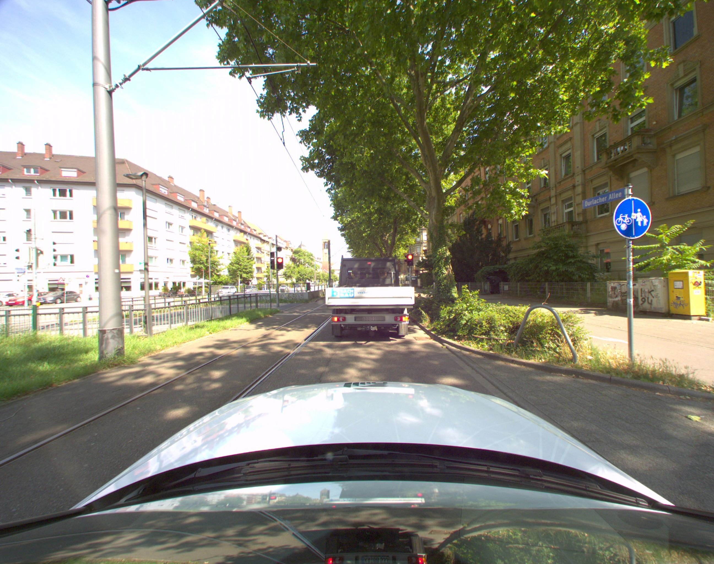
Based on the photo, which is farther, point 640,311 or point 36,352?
point 640,311

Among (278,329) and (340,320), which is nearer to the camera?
(340,320)

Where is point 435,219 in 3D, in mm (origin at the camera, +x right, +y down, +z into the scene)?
(3043, -2500, 11121)

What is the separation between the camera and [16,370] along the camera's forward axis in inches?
185

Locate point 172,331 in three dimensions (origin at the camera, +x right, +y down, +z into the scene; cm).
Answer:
(-544, 146, 767)

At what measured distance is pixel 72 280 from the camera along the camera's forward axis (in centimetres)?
3046

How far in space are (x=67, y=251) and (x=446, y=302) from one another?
48.7m

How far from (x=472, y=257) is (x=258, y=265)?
2569 inches

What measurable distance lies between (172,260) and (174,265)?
887 millimetres

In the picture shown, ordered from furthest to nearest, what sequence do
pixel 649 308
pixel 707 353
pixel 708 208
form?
pixel 708 208 → pixel 649 308 → pixel 707 353

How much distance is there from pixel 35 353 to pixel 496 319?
9761 millimetres

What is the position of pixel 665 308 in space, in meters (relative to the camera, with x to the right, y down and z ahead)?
(8.88, 0.82, 7.82)

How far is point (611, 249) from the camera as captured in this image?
16.5m

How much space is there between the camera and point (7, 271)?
110ft

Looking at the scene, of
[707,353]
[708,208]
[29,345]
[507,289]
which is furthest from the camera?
[507,289]

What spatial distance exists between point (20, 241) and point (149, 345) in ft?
156

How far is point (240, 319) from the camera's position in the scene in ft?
33.3

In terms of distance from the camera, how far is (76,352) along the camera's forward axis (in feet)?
18.5

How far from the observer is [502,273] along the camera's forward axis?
22.8 meters

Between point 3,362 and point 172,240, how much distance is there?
46.2 metres

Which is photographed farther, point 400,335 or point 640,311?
point 640,311

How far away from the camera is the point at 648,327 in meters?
6.83

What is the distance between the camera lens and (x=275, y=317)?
38.6 ft
